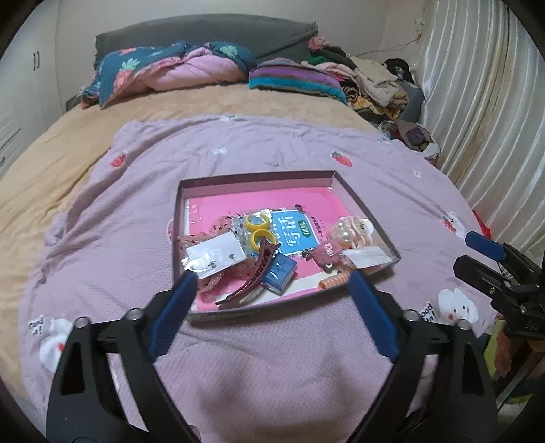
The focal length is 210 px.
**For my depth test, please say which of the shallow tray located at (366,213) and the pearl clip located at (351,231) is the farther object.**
the shallow tray

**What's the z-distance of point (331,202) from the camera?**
390 millimetres

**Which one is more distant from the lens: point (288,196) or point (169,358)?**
point (288,196)

